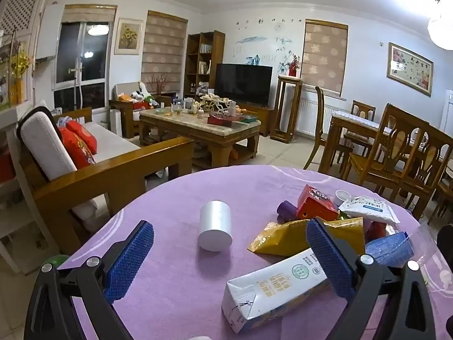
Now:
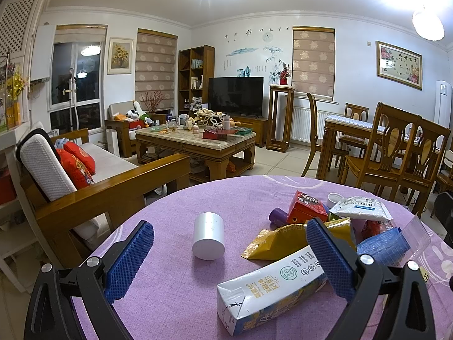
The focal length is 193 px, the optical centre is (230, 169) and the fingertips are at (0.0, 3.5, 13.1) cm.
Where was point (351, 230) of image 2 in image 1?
[363, 231]
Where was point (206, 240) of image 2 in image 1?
[214, 231]
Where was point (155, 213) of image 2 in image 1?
[157, 198]
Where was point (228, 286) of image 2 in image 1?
[239, 283]
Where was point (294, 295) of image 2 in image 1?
[304, 295]
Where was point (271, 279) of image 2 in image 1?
[283, 277]
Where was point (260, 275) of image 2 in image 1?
[271, 272]
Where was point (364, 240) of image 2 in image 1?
[371, 241]
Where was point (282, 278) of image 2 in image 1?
[294, 276]
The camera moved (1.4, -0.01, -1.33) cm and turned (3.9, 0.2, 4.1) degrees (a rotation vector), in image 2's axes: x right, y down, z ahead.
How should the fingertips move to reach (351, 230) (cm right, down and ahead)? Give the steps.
Same point in image 1: (363, 231)
Lens distortion: too large to triangulate
Depth by eye ≈ 17.0 cm
Right of the camera ≈ 13.1 cm
Down from the camera ≈ 6.6 cm
Offset = (right, down, depth) - fingertips = (13.1, 6.6, 17.0) - (0.0, 3.5, 13.1) = (13.1, 3.1, 3.9) cm
Between the fingers? no
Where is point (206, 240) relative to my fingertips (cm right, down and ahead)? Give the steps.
Same point in image 1: (214, 231)
Lens distortion: small
With the camera's turn undone = (214, 231) rotated by (-3.9, -0.2, -4.1) degrees = (218, 247)
Shift in x = 218 - 206 = 12 px
Pixels from centre = 218 - 230 = -12 px
Depth = (focal length * move right - pixels from centre * move ahead) / shift = (193 * 1.4 - (-12) * (-1.33)) / 12 = (270.2 - 15.96) / 12 = 254.24 / 12 = 21.2 cm
Right of the camera ≈ -2.7 cm
Down from the camera ≈ 8.2 cm
Offset = (right, down, depth) - fingertips = (-2.7, 8.2, 21.2) - (0.0, 3.5, 13.1) = (-2.7, 4.7, 8.1) cm
Between the fingers? no
